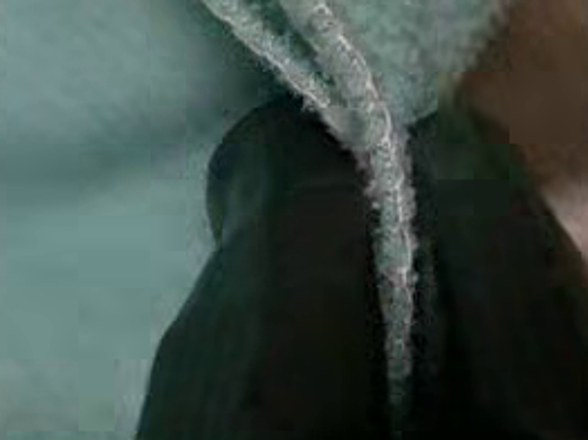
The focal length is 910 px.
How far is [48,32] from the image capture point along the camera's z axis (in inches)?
3.92

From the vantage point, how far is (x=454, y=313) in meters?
0.067

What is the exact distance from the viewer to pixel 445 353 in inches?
2.64

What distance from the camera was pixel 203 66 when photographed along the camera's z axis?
0.093 m

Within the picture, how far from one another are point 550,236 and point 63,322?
0.046 m

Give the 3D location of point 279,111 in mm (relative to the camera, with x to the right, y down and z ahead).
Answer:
(-1, -9, 78)

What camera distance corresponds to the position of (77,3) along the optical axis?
0.099 metres

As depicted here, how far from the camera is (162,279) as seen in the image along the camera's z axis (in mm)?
93

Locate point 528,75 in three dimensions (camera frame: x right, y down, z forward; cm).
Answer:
(2.6, -1.6, 9.9)

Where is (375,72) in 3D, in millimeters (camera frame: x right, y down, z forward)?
(7, -13, 78)

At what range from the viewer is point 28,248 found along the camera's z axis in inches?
3.58

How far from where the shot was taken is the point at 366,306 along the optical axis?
0.068 metres

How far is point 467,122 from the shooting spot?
0.244 feet
